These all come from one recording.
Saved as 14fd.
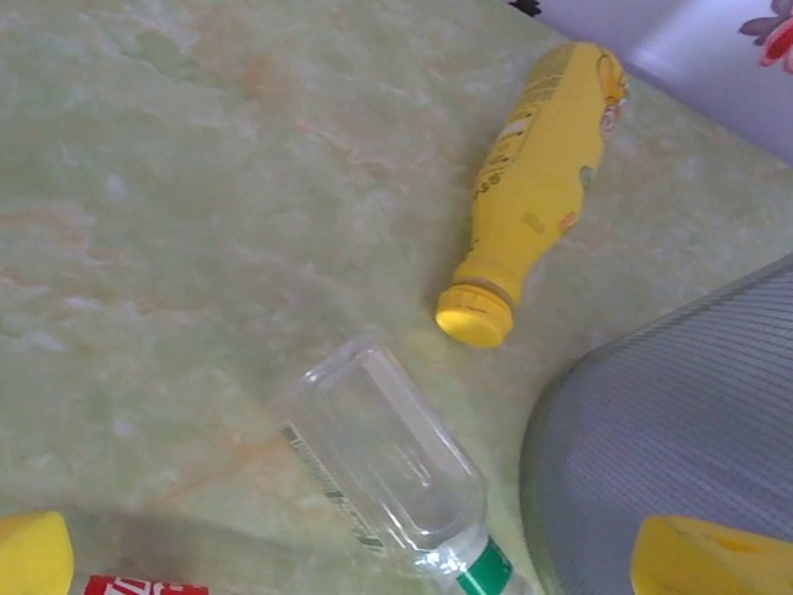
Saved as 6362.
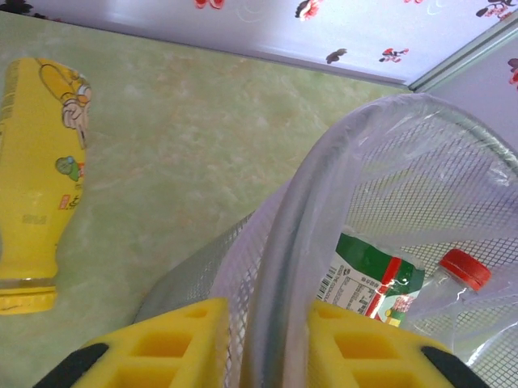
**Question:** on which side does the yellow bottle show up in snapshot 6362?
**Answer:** left

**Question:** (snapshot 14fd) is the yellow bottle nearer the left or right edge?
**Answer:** right

